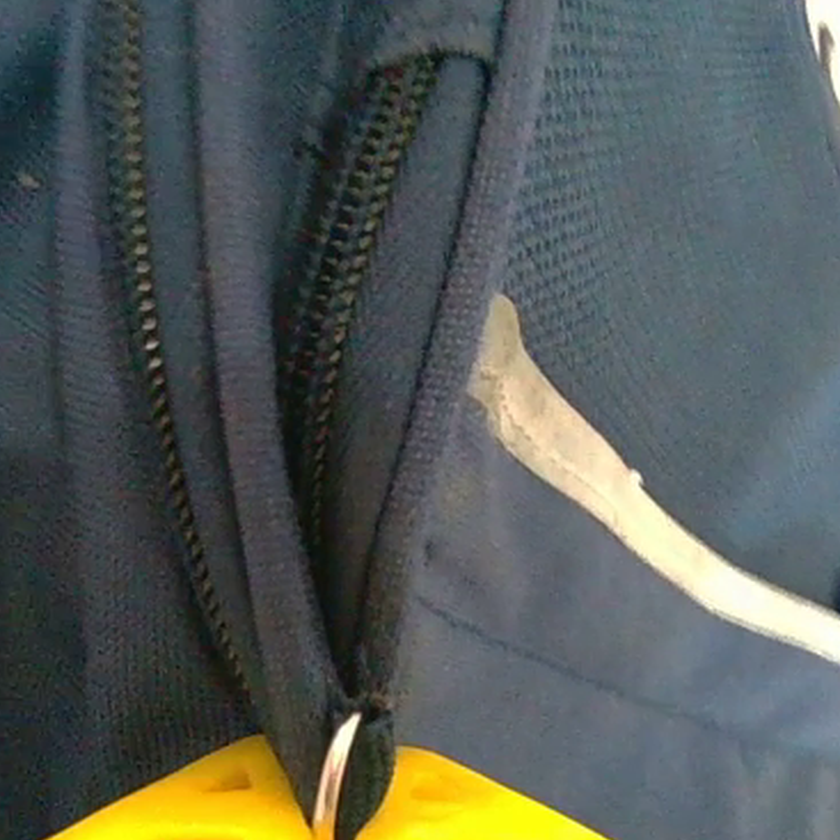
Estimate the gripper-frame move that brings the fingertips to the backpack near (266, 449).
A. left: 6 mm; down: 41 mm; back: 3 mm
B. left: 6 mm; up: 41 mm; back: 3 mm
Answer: B.
